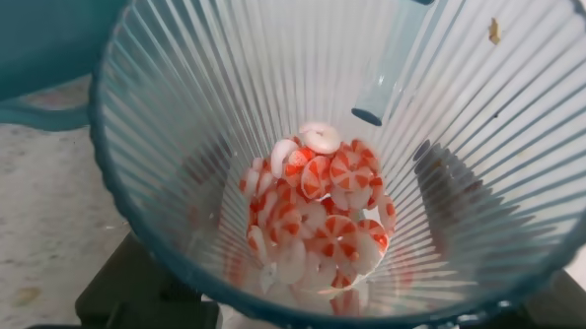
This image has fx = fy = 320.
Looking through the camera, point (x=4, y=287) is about 17.7 cm away.
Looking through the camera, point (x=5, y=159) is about 18.1 cm away.
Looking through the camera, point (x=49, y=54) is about 18.7 cm away.
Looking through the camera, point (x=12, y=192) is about 18.3 cm away.
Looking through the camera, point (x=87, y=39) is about 19.3 cm away.
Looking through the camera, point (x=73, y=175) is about 20.8 cm away.
